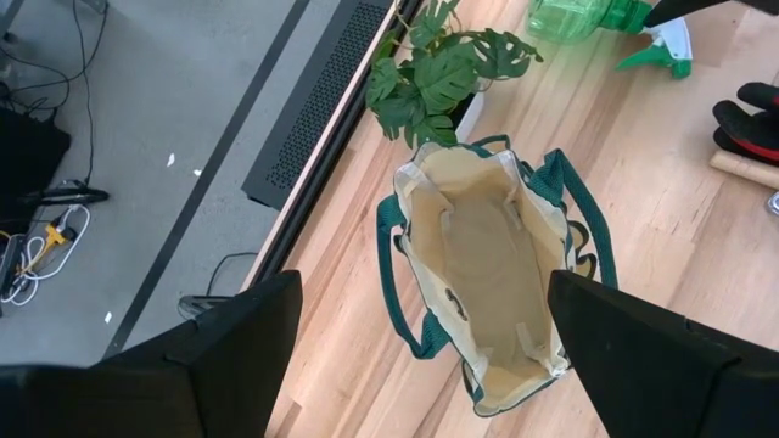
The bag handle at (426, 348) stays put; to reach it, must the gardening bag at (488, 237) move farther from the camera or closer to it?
closer
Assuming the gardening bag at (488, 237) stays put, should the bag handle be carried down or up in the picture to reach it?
up
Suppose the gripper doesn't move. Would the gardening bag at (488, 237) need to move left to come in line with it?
Yes.
